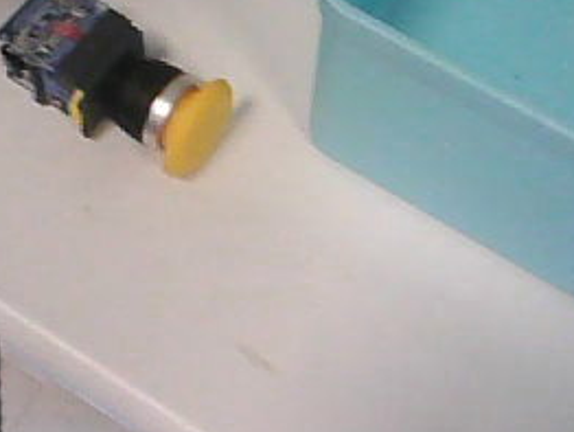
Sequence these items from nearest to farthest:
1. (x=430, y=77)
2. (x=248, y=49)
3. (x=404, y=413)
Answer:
(x=430, y=77), (x=404, y=413), (x=248, y=49)

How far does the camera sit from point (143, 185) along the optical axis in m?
0.384

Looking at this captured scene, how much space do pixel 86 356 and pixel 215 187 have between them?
0.074 metres

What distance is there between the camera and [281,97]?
1.326 ft

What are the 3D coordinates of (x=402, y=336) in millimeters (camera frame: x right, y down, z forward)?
(40, 42, 376)

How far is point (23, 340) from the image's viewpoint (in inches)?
14.29

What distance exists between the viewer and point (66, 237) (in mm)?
373

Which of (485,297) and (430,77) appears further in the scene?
(485,297)

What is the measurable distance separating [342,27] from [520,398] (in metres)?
0.148

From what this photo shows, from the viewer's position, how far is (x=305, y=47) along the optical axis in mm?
414

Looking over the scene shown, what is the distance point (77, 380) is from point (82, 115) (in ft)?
0.293

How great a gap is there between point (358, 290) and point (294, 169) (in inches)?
1.98

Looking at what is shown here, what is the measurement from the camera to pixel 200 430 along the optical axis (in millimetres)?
356

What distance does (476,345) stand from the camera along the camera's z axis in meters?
0.379

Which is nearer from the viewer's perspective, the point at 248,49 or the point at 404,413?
the point at 404,413

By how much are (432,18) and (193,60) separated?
3.78 inches

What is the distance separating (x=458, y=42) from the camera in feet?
1.373

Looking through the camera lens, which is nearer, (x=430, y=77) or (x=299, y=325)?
(x=430, y=77)

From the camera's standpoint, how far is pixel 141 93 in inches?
14.42

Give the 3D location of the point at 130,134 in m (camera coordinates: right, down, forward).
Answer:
(-0.054, -0.028, 0.374)

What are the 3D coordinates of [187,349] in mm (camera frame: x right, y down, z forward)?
(-33, 45, 365)

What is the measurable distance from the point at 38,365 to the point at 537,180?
175mm

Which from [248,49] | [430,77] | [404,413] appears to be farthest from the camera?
[248,49]
